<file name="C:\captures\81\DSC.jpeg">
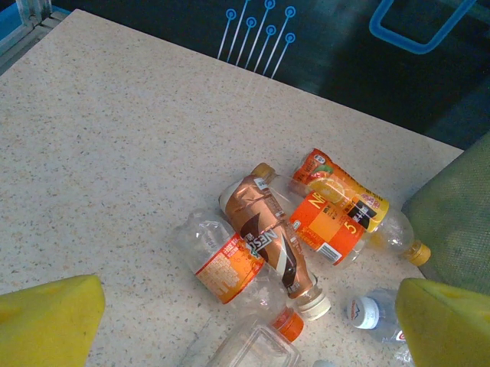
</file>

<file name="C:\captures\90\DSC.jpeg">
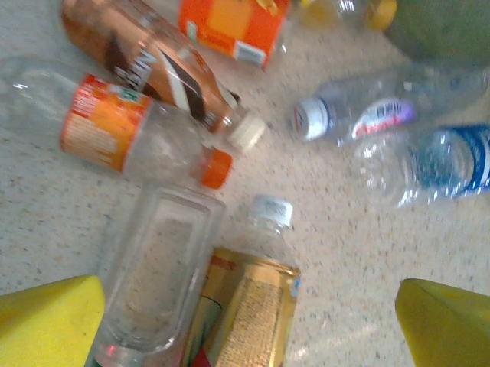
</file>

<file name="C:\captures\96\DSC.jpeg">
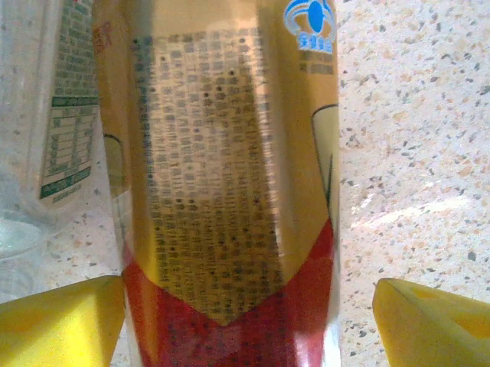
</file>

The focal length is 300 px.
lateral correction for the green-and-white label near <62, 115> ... left
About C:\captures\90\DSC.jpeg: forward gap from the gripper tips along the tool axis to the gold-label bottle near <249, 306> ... 5.6 centimeters
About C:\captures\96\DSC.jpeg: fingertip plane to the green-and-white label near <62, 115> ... 5.6 centimeters
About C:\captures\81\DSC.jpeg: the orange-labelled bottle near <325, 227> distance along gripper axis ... 21.2 centimeters
